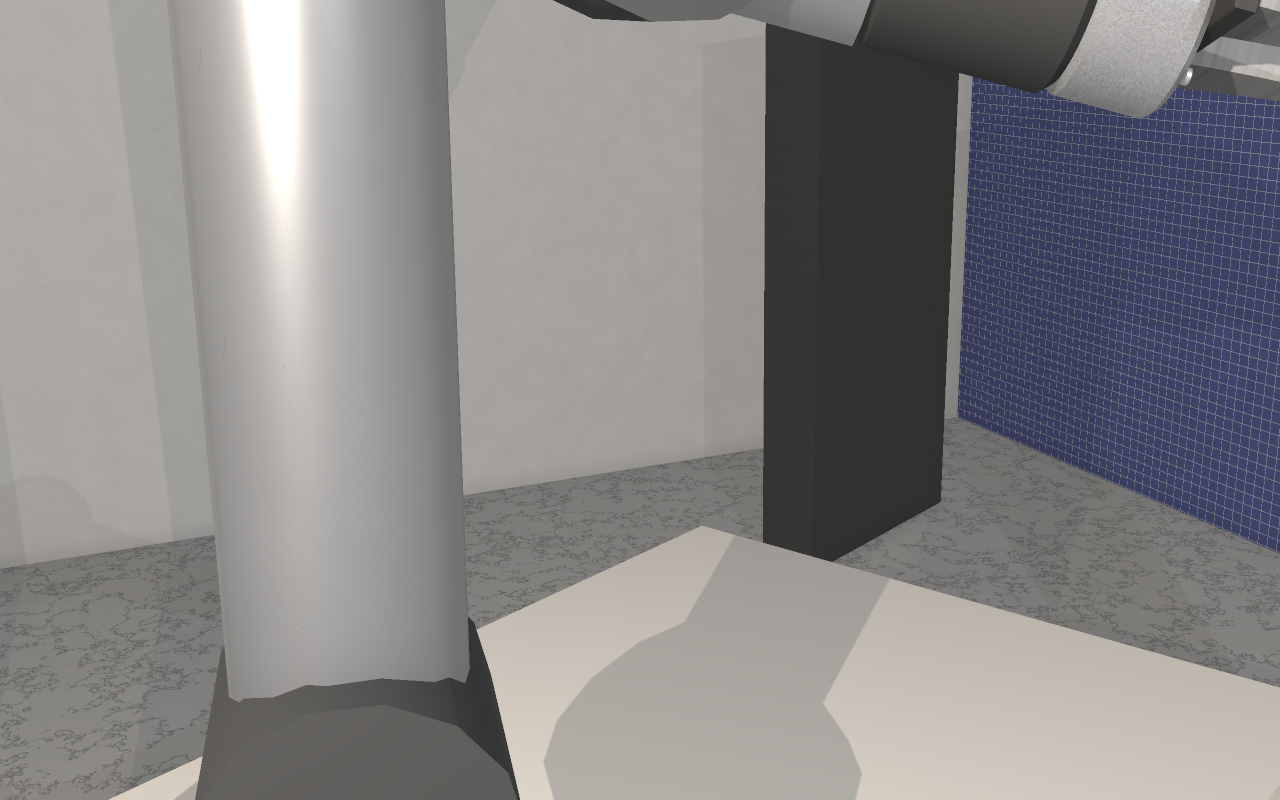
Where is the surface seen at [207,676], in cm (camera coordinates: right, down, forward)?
(-84.4, 54.0, 274.2)

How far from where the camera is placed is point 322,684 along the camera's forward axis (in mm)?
342

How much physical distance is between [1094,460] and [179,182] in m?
2.437

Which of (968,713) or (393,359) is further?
(968,713)

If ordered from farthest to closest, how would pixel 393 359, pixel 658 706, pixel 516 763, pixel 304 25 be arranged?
1. pixel 658 706
2. pixel 516 763
3. pixel 393 359
4. pixel 304 25

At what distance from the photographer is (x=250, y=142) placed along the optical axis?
30.8 cm

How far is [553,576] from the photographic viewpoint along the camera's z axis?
3186 mm

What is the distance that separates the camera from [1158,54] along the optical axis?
1.239 ft

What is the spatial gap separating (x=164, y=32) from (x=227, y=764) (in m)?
3.121

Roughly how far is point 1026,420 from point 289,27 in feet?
12.803

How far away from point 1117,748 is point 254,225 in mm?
594

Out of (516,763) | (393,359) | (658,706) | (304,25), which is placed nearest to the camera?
(304,25)

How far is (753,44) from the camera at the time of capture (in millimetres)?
3741

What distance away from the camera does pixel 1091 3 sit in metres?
0.374

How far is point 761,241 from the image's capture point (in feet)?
12.785

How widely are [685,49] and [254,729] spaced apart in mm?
3483

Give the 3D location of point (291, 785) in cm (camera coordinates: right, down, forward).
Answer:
(-8.2, 9.1, 33.2)

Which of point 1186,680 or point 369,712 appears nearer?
point 369,712

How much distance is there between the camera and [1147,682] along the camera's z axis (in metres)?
0.817

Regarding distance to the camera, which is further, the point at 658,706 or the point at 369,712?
the point at 658,706

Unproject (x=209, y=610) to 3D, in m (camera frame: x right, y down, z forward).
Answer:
(-0.932, 0.456, 3.042)

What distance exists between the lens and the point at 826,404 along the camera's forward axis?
121.95 inches
